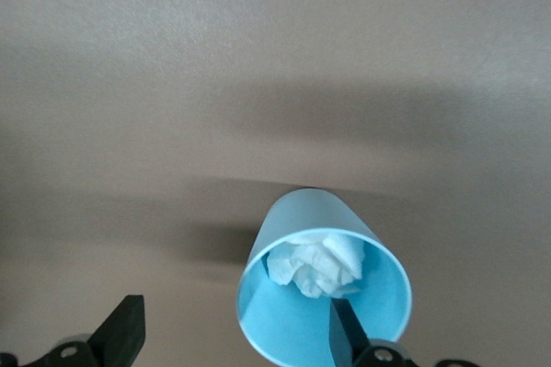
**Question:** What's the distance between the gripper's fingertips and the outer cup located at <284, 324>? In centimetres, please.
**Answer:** It measures 4 cm.

